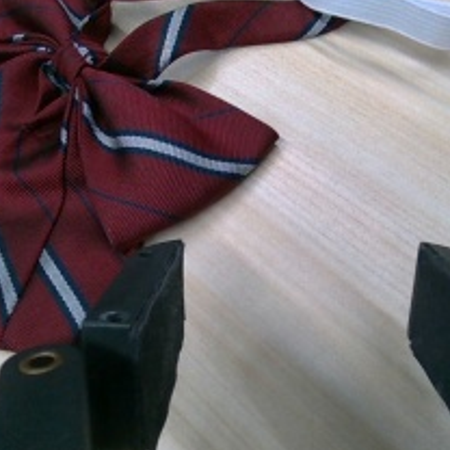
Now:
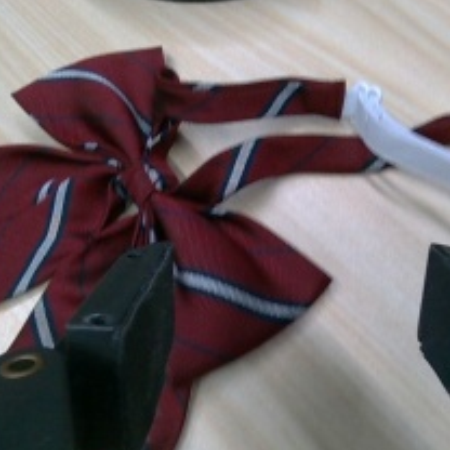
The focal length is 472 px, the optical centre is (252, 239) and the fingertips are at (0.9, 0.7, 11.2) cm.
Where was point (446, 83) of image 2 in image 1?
out of view
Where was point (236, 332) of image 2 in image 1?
[183, 190]
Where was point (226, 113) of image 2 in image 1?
out of view
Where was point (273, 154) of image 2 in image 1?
[208, 21]
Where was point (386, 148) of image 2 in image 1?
out of view
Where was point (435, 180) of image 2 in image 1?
[378, 24]
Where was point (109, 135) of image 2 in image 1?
[35, 23]
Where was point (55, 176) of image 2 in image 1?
out of view
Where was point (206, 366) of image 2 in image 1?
[155, 226]
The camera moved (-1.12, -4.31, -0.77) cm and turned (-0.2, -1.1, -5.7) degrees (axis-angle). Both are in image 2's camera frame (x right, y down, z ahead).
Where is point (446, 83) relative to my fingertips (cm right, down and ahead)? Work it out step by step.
Same point in image 1: out of view, so can't triangulate
Estimated depth: about 17.7 cm
Right of the camera = (x - centre x) * depth / focal length = (446 - 252) * 17.7 / 472 = 7.3 cm
Down from the camera = (y - centre y) * depth / focal length = (83 - 239) * 17.7 / 472 = -5.8 cm
From the fingertips = (right, down, depth) - fingertips = (7.3, -5.8, 17.7) - (0.9, 0.7, 11.2) = (6.4, -6.5, 6.5) cm
If I closed now, would that point be between the fingertips? no
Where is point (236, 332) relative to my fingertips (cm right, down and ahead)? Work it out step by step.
Same point in image 1: (183, 190)
Lens distortion: small
Without the rotation = (183, 190) rotated by (0.2, 1.1, 5.7) degrees = (197, 182)
Shift in y = 182 - 332 = -150 px
Pixels from centre = 182 - 239 = -57 px
Depth = (focal length * move down - pixels from centre * move ahead) / shift = (472 * (-4.31) - (-57) * (-0.77)) / (-150) = (-2034.32 - 43.89) / (-150) = -2078.21 / (-150) = 13.9 cm
Right of the camera = (x - centre x) * depth / focal length = (236 - 252) * 13.9 / 472 = -0.5 cm
Down from the camera = (y - centre y) * depth / focal length = (332 - 239) * 13.9 / 472 = 2.7 cm
From the fingertips = (right, down, depth) - fingertips = (-0.5, 2.7, 13.9) - (0.9, 0.7, 11.2) = (-1.4, 2.0, 2.7) cm
If I closed now, would that point be between the fingertips? no
